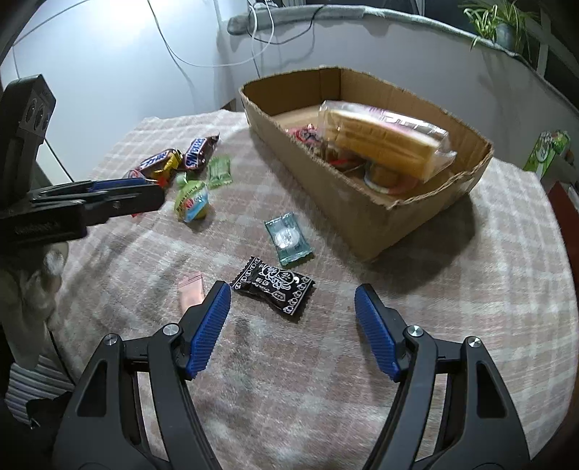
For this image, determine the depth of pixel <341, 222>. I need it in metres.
about 0.148 m
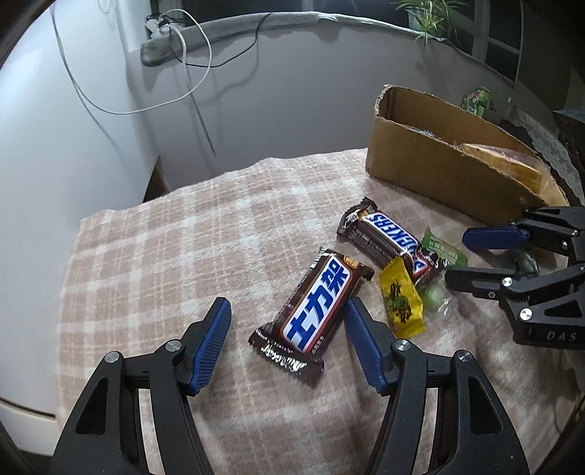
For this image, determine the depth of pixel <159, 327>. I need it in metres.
about 0.119 m
